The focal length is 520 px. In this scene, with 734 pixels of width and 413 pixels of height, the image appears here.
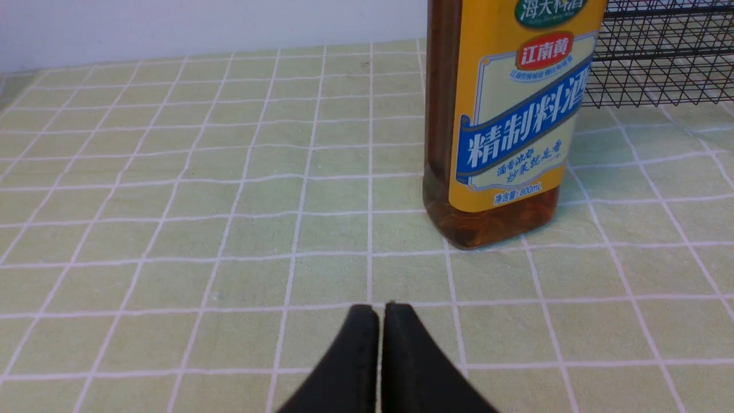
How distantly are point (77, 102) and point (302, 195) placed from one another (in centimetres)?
26.3

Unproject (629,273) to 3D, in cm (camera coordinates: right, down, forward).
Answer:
(15.1, 3.5, 30.1)

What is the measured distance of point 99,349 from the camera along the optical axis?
0.275m

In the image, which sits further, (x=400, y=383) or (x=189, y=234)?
(x=189, y=234)

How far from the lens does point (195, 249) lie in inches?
12.98

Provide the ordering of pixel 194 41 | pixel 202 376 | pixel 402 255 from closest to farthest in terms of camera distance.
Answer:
pixel 202 376 → pixel 402 255 → pixel 194 41

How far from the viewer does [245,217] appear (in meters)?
0.351

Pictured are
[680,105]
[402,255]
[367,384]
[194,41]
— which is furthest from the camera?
[194,41]

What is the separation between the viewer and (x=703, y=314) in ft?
0.913

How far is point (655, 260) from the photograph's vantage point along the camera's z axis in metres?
0.308

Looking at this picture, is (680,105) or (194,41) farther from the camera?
(194,41)

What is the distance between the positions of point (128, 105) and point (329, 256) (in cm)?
27.4

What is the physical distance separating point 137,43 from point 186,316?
14.24 inches

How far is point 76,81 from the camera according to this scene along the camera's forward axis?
510 millimetres

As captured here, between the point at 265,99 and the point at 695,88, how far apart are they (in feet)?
1.245

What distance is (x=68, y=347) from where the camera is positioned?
27.7 cm

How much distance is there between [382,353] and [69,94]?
0.501 meters

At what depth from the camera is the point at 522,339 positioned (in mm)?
271

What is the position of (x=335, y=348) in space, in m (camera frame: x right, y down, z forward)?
(-0.006, 0.024, 0.093)

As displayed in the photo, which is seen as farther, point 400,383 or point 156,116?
point 156,116

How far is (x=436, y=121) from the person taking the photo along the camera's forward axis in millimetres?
281

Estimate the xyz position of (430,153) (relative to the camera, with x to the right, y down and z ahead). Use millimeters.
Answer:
(36, -35, 301)

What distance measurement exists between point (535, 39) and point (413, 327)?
176 mm
